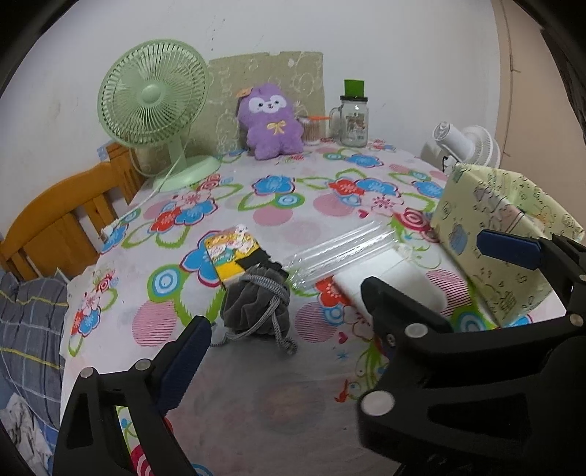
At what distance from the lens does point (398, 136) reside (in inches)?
27.43

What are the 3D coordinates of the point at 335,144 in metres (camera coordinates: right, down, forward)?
(0.108, -0.303, 0.556)

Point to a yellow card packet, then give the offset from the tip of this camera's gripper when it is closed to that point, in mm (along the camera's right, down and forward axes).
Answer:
(232, 252), offset (-62, -38, 86)

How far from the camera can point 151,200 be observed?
0.40 m

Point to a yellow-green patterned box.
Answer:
(502, 227)

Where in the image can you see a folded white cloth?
(396, 282)

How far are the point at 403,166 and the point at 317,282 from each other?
0.39m

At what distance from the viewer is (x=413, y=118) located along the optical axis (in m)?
0.66

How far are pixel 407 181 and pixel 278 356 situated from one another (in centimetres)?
37.7

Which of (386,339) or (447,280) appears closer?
(386,339)

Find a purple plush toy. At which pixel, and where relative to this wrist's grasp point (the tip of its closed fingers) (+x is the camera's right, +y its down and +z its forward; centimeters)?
(273, 121), offset (-5.2, -34.5, 32.2)

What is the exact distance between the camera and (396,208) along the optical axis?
302 mm

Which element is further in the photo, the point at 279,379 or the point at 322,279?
the point at 322,279

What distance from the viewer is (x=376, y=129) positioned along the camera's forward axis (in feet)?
2.17

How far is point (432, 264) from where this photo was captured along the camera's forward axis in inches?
8.61

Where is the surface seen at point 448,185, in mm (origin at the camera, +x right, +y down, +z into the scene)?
(171, -78, 201)

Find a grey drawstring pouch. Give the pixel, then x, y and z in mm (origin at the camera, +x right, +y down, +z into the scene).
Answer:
(256, 305), at (-28, 36, 157)

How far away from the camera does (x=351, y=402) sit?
5.11 inches

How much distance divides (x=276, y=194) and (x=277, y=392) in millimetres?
288

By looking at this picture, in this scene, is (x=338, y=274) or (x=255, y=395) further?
(x=338, y=274)

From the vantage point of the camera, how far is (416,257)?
8.94 inches

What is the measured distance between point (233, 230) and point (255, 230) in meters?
0.04
